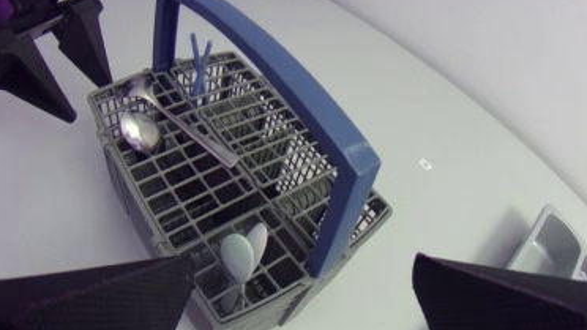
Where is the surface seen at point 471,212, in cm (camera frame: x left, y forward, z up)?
(-23.6, 43.5, -6.3)

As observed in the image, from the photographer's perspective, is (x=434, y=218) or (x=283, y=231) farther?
(x=434, y=218)

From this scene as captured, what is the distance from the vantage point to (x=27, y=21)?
21.4 centimetres

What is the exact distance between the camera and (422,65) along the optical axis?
67.0 cm

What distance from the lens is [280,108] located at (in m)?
0.29

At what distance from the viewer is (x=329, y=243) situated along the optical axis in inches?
6.97

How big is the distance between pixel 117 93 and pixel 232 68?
11.1 centimetres

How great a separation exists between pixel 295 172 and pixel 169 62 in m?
0.15

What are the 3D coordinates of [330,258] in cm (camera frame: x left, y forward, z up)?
(-2.0, 18.8, -5.0)

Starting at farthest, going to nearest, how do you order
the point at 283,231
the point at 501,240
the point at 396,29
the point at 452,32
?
the point at 396,29
the point at 452,32
the point at 501,240
the point at 283,231

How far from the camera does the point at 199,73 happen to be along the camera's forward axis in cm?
28.6

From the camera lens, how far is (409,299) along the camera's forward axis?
335mm

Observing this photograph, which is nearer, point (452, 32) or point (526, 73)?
point (526, 73)

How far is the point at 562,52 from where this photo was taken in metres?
0.47

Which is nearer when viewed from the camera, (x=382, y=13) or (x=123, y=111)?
(x=123, y=111)

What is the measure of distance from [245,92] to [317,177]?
10.3 centimetres

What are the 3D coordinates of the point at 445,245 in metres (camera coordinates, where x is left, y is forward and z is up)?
(-0.180, 0.390, -0.095)

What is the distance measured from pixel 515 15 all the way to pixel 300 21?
0.41 m

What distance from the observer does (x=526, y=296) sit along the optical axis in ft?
0.17

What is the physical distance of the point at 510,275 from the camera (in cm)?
6.4

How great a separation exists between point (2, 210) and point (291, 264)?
0.32 meters

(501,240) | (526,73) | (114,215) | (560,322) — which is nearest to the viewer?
(560,322)

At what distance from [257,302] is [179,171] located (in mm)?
104
